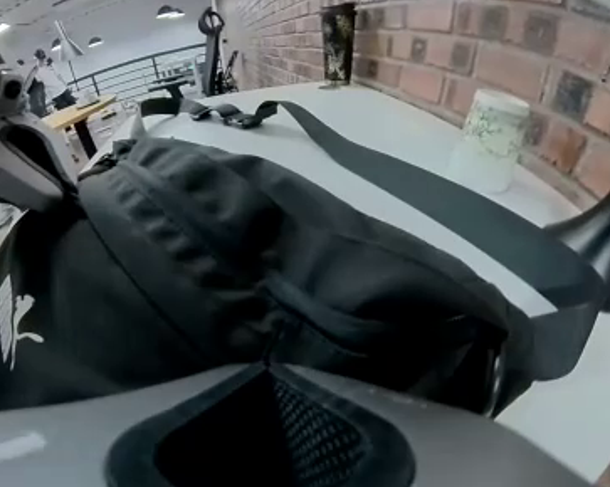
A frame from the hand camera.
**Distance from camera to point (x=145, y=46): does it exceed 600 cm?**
no

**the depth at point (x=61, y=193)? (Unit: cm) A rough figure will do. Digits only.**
13

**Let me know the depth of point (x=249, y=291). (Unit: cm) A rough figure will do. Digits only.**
11

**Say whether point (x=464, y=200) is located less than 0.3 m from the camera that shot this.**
yes

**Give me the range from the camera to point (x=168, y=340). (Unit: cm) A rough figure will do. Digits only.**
9

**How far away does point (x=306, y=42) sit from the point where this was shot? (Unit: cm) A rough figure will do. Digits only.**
83

